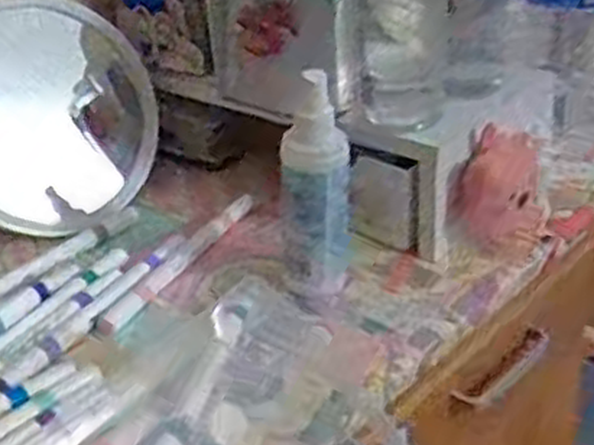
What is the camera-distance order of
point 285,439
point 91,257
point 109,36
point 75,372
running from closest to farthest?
point 285,439
point 75,372
point 91,257
point 109,36

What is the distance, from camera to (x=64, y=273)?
55.3 cm

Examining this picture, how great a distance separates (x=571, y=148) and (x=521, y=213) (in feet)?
0.464

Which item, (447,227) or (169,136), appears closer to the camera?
(447,227)

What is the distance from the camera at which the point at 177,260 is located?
1.838 feet

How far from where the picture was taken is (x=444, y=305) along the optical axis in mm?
524

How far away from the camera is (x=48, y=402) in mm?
445

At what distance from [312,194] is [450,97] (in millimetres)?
138

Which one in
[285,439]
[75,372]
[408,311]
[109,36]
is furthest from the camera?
[109,36]

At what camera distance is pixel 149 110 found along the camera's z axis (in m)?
0.665

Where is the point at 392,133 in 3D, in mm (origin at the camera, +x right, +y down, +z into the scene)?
(58, -55, 545)

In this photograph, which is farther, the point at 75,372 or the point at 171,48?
the point at 171,48

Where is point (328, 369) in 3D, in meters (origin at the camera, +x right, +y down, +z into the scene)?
(0.016, 0.076, 0.467)

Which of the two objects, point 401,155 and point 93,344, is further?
point 401,155

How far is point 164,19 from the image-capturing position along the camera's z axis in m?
0.643

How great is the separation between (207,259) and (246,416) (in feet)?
0.499

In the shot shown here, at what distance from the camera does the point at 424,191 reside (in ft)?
1.823

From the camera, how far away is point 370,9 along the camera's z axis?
1.792 feet

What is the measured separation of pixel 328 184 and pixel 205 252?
0.111m

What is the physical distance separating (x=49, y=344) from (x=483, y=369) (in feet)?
1.017

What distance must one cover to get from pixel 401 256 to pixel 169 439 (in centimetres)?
20.8

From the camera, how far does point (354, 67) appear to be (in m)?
0.588

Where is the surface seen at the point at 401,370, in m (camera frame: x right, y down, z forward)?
(0.054, 0.077, 0.474)
